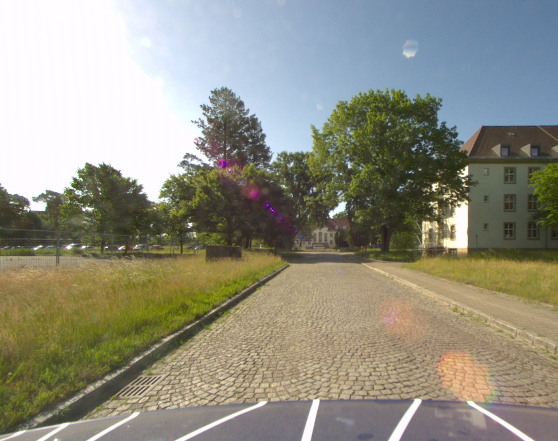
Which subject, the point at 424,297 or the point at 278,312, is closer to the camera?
the point at 278,312

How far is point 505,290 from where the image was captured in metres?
8.19

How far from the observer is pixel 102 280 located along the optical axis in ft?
24.8

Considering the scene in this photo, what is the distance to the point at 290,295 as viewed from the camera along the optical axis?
32.7 feet

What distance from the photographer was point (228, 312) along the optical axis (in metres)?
7.97

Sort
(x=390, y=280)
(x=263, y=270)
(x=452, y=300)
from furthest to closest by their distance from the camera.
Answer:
(x=263, y=270), (x=390, y=280), (x=452, y=300)

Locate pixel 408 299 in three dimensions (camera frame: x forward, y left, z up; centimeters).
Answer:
(900, -419, -254)

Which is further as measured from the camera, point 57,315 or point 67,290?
point 67,290

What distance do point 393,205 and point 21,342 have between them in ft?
86.4

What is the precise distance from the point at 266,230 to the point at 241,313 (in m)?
27.8

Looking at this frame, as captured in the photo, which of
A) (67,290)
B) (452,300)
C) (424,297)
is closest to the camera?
(67,290)

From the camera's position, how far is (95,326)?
5.20 m

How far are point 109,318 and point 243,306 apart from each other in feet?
12.6

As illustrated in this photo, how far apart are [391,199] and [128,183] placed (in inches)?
1230

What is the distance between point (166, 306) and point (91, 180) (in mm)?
40913

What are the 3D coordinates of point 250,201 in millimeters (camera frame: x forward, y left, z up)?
(36539, 3101, 2102)

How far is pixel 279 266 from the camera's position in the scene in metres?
20.3

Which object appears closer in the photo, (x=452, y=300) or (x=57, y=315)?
(x=57, y=315)

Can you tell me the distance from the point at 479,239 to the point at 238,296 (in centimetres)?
3639

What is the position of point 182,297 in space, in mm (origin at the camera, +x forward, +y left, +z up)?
(7919, 2418, -2001)

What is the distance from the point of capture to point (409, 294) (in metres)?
9.88

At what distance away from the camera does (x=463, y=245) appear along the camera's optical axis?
3597 cm

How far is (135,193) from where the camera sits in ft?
129
